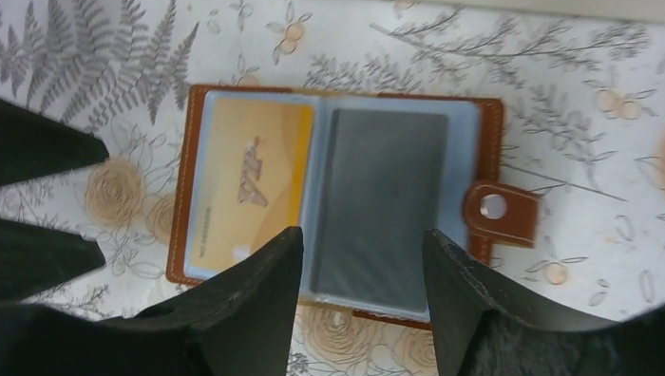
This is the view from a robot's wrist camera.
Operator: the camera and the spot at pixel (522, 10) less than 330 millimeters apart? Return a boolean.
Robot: true
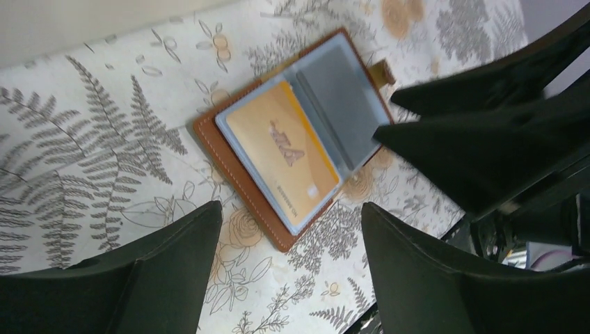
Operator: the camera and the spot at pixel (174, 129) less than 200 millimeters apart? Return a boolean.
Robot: true
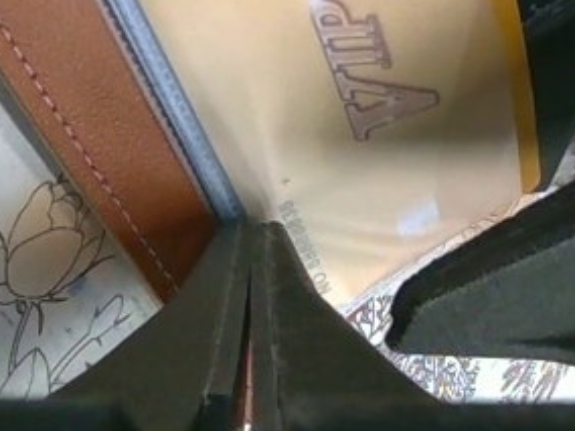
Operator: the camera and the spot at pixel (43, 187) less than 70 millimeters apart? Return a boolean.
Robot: false
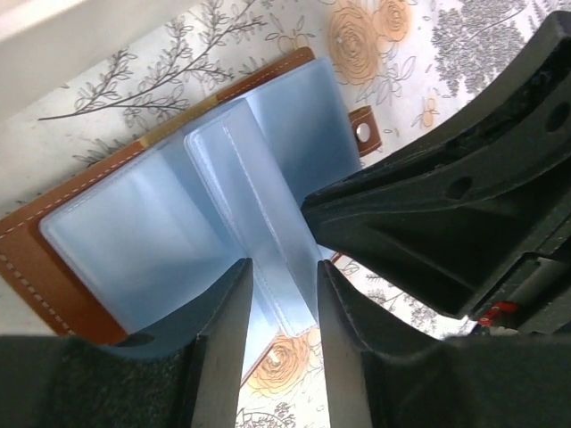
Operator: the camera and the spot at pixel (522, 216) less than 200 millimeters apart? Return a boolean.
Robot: true
